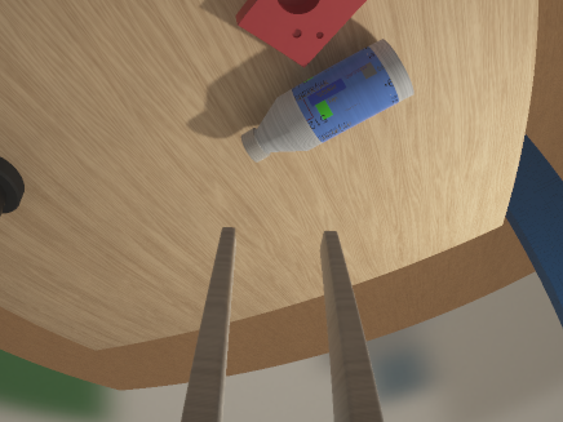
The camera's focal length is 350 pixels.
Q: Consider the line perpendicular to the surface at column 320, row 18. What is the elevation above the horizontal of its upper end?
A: 90 degrees
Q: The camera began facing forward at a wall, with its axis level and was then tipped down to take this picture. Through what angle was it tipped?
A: 38 degrees
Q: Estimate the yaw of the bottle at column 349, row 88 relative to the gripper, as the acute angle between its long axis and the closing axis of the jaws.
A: 35 degrees
